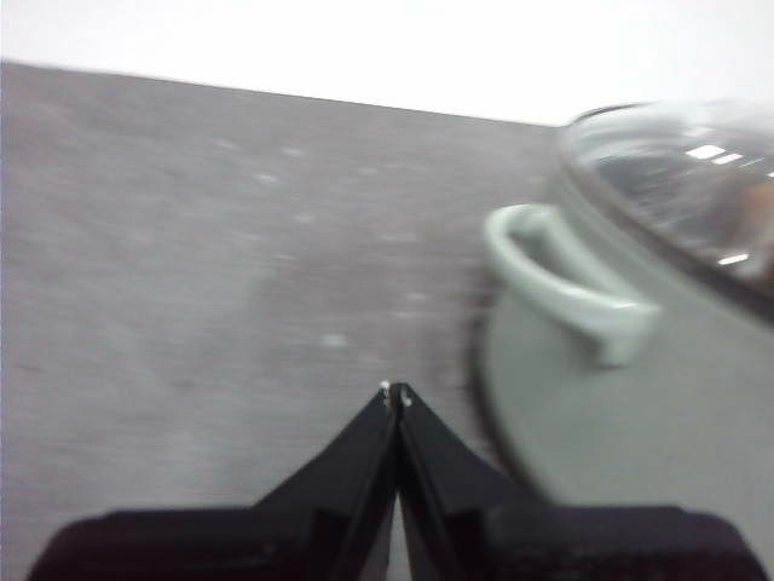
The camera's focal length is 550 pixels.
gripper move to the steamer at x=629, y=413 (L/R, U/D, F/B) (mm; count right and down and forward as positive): (+80, +34, +47)
